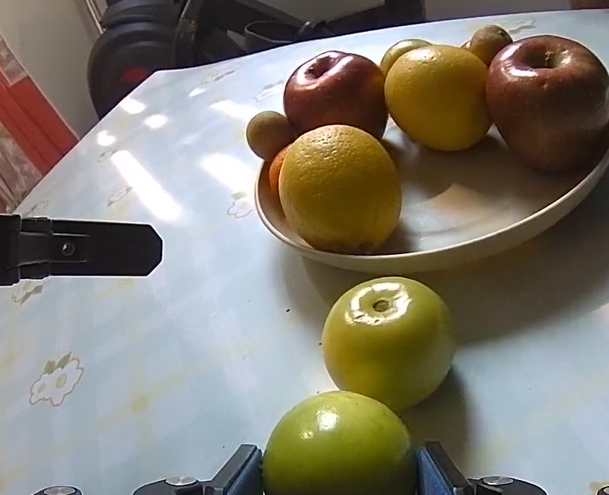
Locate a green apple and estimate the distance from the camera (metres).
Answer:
(340,464), 0.118 metres

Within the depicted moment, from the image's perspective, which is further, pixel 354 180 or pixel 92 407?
pixel 92 407

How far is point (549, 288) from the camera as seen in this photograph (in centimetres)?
21.2

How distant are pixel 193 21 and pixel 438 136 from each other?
854 mm

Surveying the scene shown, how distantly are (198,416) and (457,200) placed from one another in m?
0.161

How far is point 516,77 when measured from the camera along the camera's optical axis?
0.229m

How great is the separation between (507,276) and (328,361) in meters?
0.088

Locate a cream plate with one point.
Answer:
(516, 221)

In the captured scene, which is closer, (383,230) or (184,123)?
(383,230)

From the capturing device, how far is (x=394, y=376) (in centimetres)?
17.7

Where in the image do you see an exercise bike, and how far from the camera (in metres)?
[187,14], 0.989 metres

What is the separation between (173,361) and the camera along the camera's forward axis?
0.275 meters

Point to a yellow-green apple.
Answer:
(387, 341)

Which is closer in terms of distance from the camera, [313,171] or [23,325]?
[313,171]

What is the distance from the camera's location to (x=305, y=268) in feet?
0.936

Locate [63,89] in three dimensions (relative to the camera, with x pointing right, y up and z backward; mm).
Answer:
(-622, 425, -1311)

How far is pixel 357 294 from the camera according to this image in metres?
0.195

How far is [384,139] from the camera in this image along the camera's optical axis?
33.8 centimetres

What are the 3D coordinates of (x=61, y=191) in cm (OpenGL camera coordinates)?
(-25.6, 6.5, -54.7)

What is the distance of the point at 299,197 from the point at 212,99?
33.3 cm

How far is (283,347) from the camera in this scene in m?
0.250
